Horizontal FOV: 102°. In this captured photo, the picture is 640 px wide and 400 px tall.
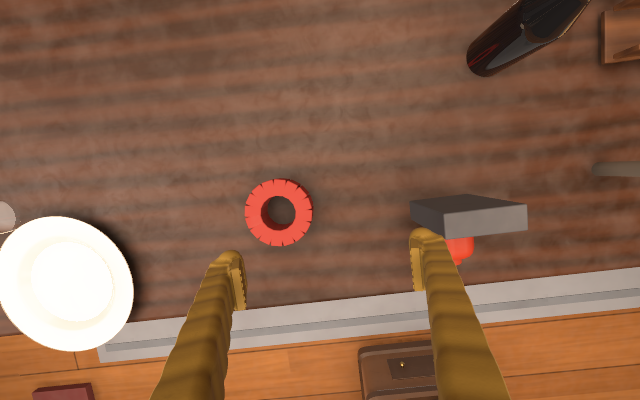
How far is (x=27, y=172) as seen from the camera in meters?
0.472

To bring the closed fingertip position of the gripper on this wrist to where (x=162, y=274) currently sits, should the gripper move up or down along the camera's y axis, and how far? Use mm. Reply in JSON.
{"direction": "down", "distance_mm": 87}

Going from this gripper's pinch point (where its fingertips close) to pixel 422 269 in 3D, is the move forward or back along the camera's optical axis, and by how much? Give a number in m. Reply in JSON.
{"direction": "back", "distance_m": 0.045}

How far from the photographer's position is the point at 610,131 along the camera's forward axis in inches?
17.26

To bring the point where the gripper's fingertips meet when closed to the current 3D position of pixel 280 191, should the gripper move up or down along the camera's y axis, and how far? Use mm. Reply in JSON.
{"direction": "up", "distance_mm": 67}

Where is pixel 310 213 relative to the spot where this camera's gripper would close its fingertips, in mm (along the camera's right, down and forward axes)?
(-21, -32, 190)

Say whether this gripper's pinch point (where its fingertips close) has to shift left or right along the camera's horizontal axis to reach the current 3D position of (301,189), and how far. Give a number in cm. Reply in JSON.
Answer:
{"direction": "left", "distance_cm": 3.5}

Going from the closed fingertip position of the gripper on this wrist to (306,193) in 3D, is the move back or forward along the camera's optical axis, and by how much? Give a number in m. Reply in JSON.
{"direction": "forward", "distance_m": 0.196}

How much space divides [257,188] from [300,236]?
4.10 inches

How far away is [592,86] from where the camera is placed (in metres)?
0.431

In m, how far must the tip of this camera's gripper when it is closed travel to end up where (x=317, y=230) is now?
0.244

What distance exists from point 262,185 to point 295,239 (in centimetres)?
10.2

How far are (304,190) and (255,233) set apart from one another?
0.107 meters

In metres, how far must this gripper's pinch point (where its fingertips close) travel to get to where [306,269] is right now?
0.266

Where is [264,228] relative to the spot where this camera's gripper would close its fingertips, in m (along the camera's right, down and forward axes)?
(-0.096, -0.007, 0.194)

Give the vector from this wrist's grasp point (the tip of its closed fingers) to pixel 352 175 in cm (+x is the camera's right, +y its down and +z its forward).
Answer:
(5.2, -9.7, 23.0)

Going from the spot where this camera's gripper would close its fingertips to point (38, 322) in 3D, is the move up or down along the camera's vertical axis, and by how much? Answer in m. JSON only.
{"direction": "down", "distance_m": 0.178}

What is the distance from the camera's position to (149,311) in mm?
498

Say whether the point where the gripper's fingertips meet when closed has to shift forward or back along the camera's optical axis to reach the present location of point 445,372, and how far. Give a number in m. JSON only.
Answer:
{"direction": "back", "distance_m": 0.149}

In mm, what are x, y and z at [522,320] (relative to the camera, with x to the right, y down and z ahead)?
(1014, 604, 1295)
